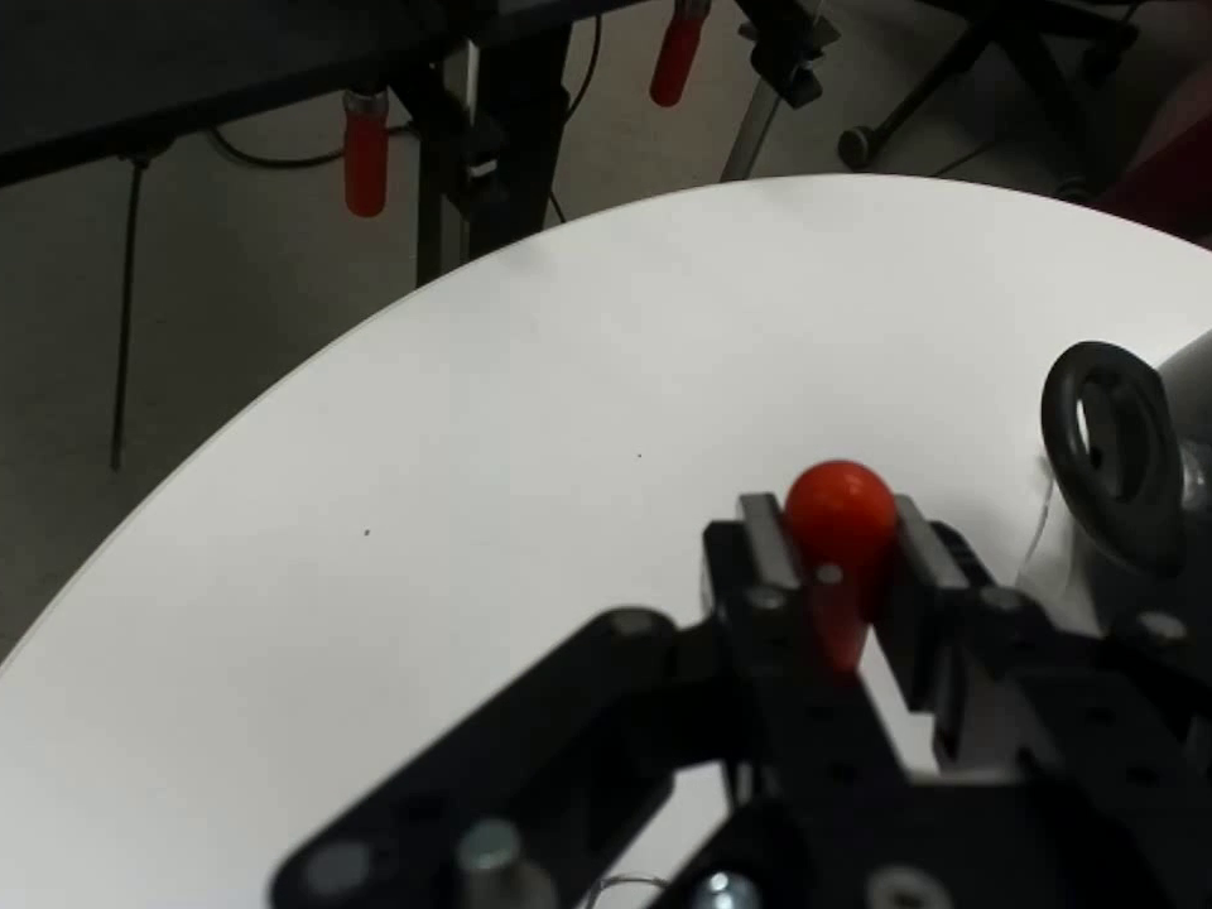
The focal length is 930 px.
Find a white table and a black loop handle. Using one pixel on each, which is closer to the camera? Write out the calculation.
White table: pixel (412, 568), depth ≈ 34.5 cm
Black loop handle: pixel (1144, 537), depth ≈ 28.9 cm
Compare the depths: 28.9 < 34.5
Answer: black loop handle
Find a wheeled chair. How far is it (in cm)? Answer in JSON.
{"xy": [1040, 82], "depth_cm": 158.9}
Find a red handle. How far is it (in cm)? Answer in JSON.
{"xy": [841, 504], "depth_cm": 15.6}
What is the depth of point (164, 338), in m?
1.120
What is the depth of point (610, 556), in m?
0.364
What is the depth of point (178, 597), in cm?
32.3
